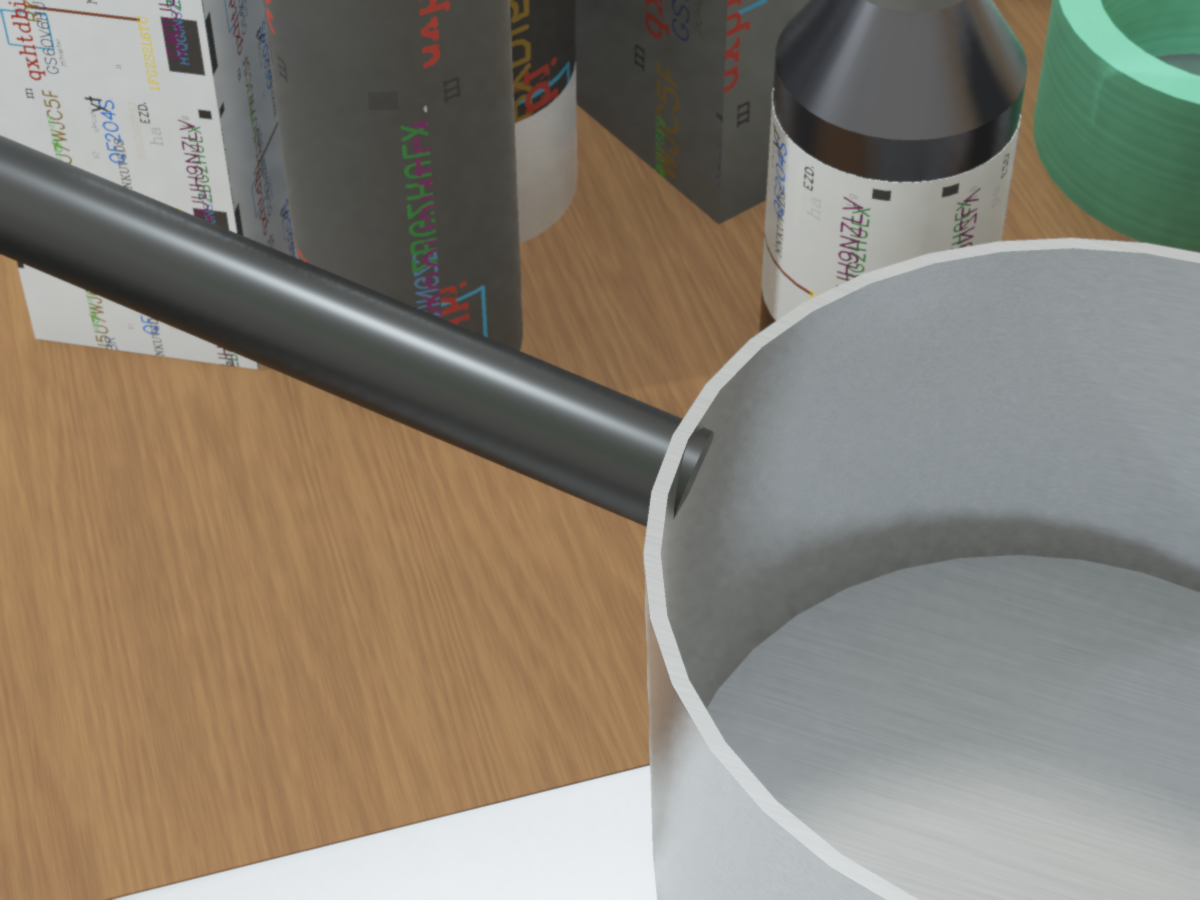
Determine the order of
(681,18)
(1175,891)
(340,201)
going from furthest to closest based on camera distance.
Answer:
(681,18)
(340,201)
(1175,891)

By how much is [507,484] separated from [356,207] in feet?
0.257

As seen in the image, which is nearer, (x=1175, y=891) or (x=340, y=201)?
(x=1175, y=891)

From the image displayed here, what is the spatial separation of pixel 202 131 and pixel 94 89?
2.5 cm

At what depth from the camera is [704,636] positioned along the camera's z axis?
1.646ft

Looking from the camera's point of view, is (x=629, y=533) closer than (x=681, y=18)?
Yes

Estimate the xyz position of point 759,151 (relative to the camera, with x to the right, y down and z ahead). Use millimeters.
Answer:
(41, -77, 624)

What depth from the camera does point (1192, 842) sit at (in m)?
0.497

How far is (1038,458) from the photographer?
1.732 ft

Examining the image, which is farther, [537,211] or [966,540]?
[537,211]

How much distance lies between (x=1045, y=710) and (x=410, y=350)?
0.164m

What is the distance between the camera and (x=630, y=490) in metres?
0.451

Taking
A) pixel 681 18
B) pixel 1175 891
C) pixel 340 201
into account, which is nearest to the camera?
pixel 1175 891

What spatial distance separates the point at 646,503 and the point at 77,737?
0.490ft

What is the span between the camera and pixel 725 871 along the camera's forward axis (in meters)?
0.422

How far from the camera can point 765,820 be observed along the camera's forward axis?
39.5cm

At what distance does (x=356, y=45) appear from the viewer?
1.646 ft

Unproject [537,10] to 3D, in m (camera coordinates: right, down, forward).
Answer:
(-0.015, -0.105, 0.581)

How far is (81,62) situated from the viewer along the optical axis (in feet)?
1.757

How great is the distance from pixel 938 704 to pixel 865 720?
1.7 centimetres

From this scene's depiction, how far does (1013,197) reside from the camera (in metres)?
0.640

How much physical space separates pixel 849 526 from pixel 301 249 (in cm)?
14.2

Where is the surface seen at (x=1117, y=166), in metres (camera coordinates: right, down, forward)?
(0.132, -0.072, 0.618)
